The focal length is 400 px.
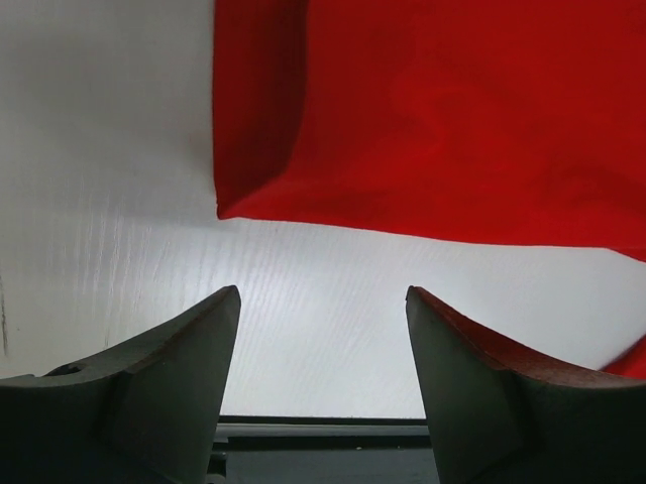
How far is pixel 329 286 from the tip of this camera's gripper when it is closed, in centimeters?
4.7

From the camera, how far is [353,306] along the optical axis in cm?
20.8

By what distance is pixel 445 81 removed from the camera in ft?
0.472

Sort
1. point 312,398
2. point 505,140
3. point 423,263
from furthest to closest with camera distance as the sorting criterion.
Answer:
point 312,398, point 423,263, point 505,140

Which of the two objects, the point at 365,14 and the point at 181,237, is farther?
the point at 181,237

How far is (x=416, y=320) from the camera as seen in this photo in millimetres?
133

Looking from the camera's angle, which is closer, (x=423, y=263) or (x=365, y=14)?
(x=365, y=14)

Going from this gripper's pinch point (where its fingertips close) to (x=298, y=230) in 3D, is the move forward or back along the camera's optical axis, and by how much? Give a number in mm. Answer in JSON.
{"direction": "forward", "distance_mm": 24}

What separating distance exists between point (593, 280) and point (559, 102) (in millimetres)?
133

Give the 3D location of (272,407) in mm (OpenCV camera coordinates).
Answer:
(-33, 100, 247)

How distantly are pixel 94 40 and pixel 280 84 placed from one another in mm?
58

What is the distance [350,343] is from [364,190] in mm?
99

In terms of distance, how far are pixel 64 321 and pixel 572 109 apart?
235 mm

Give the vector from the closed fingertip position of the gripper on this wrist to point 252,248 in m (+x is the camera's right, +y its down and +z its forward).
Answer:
(-0.030, -0.017, 0.025)

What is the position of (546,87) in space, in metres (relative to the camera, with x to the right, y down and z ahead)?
(0.085, -0.062, 0.150)

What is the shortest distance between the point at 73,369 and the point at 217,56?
0.102 meters

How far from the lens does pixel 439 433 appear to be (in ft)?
0.349

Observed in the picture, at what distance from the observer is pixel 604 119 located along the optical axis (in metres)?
0.163

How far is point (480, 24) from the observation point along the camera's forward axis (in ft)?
0.443

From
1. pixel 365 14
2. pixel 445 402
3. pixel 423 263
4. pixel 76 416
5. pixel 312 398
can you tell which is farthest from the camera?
pixel 312 398

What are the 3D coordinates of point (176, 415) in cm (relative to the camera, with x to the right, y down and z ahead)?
(-3.4, 3.8, 8.8)

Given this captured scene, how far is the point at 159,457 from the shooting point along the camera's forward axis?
0.080 m

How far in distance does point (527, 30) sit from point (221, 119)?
0.112 meters

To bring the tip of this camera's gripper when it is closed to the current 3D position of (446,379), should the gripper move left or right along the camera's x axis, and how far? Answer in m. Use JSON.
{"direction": "right", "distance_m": 0.033}

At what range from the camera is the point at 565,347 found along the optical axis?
27.8 cm

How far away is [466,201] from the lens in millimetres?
178

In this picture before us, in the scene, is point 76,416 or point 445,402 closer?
point 76,416
